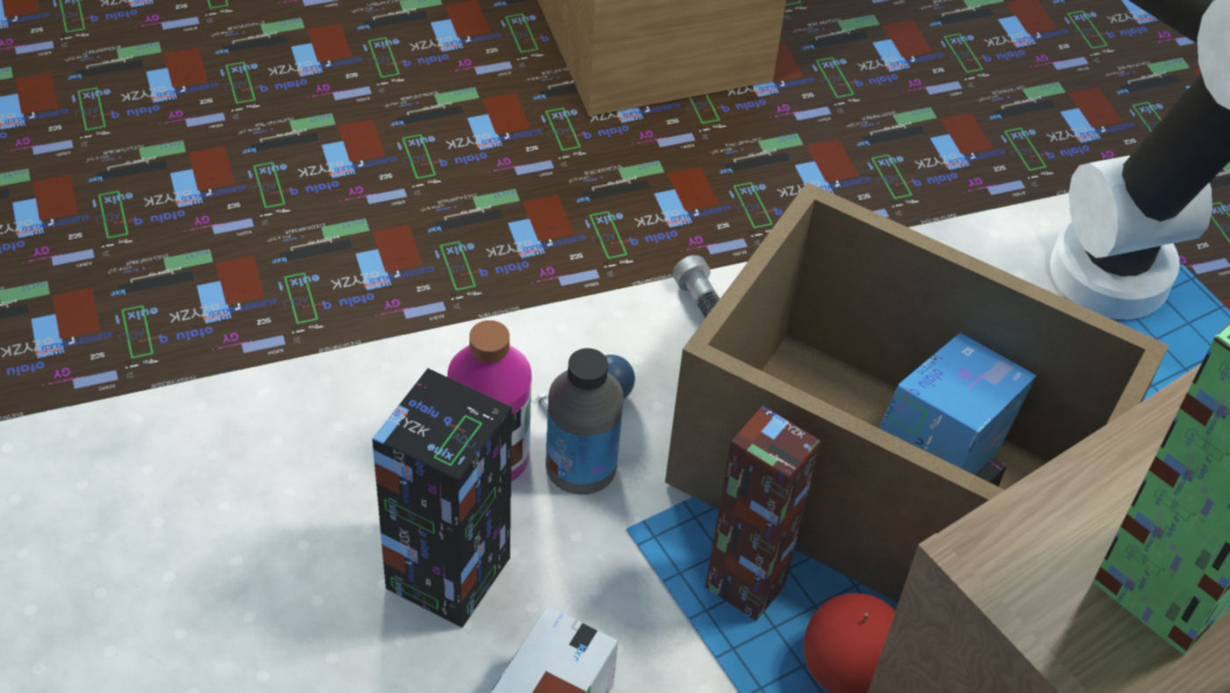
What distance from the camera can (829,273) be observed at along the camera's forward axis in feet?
4.724

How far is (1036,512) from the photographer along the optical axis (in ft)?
3.298

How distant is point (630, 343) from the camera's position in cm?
151.3

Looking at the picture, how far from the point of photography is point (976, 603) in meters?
0.965

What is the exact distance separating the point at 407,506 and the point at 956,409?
15.84 inches

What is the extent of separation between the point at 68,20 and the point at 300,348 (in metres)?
0.728

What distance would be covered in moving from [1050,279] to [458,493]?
0.646m

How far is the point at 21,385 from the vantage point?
7.292 ft

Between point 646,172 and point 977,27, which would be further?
point 977,27

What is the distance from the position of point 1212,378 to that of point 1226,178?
6.093 ft

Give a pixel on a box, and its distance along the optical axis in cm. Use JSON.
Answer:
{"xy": [958, 404], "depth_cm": 130.8}

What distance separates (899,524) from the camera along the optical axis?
1295 millimetres

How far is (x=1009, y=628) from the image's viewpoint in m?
0.957

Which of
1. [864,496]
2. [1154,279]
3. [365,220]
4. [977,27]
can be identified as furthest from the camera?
[977,27]

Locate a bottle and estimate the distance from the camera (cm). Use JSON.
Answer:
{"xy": [583, 425], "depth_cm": 134.2}

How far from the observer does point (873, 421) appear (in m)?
1.467

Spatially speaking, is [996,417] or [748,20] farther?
[748,20]

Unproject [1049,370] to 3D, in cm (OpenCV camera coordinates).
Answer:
(33.6, 1.9, 138.1)

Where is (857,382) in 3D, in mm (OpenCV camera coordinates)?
(203, 30, 1492)
